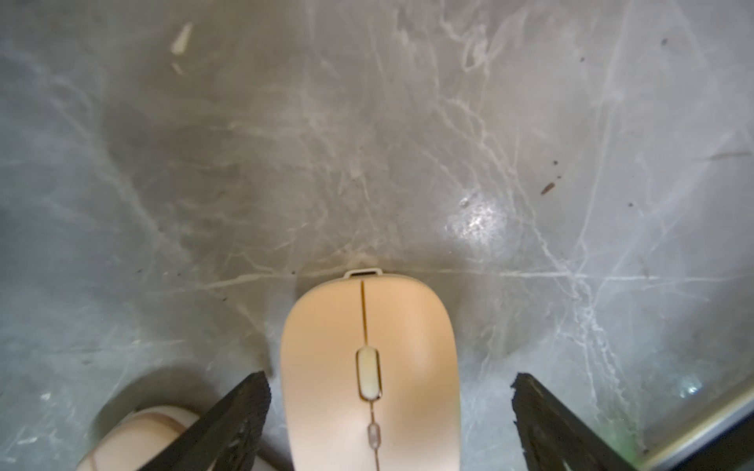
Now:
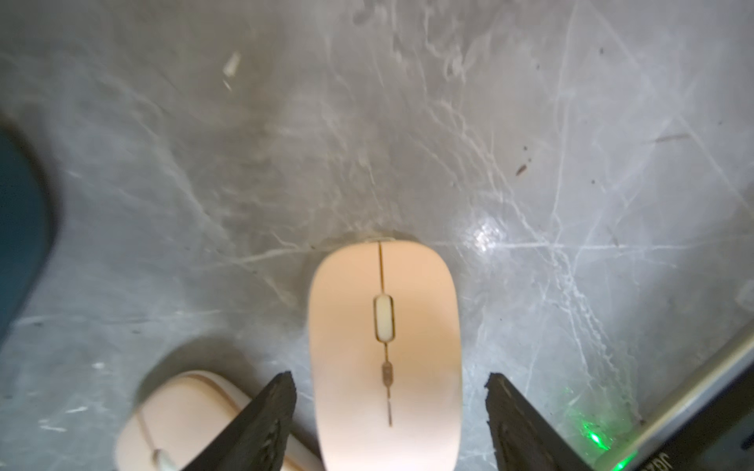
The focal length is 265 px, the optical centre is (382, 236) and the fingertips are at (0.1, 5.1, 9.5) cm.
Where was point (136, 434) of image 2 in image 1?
out of view
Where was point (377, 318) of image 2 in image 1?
[361, 374]
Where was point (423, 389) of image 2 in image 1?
[414, 450]
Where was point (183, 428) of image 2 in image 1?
out of view
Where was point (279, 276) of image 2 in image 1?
[254, 303]
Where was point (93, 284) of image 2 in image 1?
[28, 309]
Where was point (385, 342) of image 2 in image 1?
[371, 400]
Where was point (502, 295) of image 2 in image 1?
[512, 327]
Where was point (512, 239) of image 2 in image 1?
[529, 267]
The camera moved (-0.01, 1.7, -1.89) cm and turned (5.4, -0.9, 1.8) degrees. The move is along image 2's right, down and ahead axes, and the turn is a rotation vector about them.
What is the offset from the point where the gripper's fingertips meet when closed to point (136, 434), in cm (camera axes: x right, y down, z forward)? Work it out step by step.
In image 1: out of view, so can't triangulate
Depth by eye ≈ 10.4 cm
Right of the camera ≈ -9.7 cm
Down from the camera ≈ 7.3 cm
Offset = (right, down, depth) − fingertips = (-9.7, 7.3, 10.4) − (0.1, 5.1, 9.5) = (-9.8, 2.2, 0.9) cm
Is that point where the fingertips would close? no
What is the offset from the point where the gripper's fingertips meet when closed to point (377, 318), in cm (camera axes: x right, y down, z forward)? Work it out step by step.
In image 1: (361, 374)
Lens distortion: small
Corrected for the turn = (361, 374) rotated by (-5.4, 0.9, -1.8) degrees = (369, 408)
Parallax in y = 408 − 318 = 90 px
Pixels from centre = 408 − 236 = 172 px
Depth = (focal length × move down − pixels from centre × move ahead) / parallax = (265 × 1.7 − 172 × (-1.89)) / 90 = (450.5 − (-325.08)) / 90 = 775.58 / 90 = 8.6 cm
Right of the camera ≈ -0.2 cm
Down from the camera ≈ 2.5 cm
Offset = (right, down, depth) − fingertips = (-0.2, 2.5, 8.6) − (0.1, 5.1, 9.5) = (-0.3, -2.6, -0.9) cm
Is that point where the fingertips would close? no
